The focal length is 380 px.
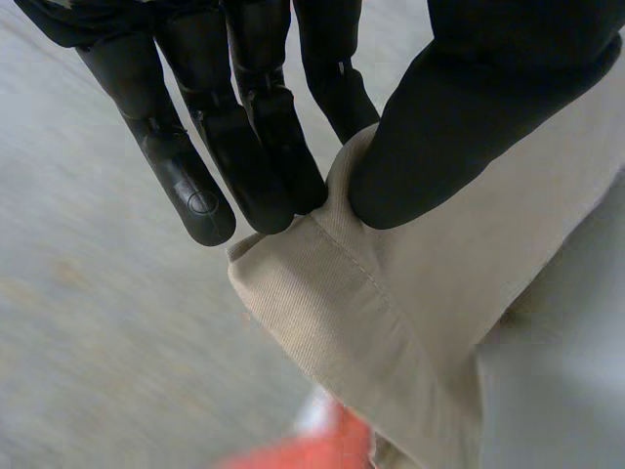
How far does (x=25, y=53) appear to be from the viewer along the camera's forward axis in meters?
0.552

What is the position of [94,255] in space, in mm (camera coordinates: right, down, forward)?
(-314, 25, 545)

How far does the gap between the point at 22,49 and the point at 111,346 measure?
1.471 feet

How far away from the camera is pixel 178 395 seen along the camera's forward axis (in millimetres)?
553

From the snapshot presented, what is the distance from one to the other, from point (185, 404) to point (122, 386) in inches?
3.56

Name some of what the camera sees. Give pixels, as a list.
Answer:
- beige cloth [391, 292]

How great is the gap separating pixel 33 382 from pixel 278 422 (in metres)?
0.343

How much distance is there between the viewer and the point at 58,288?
0.530 m

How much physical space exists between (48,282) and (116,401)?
19.1 centimetres

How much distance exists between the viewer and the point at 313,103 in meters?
0.645

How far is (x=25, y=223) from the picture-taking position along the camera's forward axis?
1.737ft

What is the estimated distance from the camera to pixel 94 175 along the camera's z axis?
55.6cm

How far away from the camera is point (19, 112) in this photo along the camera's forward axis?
1.778ft

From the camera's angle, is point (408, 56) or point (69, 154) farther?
point (408, 56)

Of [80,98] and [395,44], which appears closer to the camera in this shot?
[80,98]

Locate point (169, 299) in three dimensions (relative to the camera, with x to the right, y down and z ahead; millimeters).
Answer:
(-212, 91, 563)

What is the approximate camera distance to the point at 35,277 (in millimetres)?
526
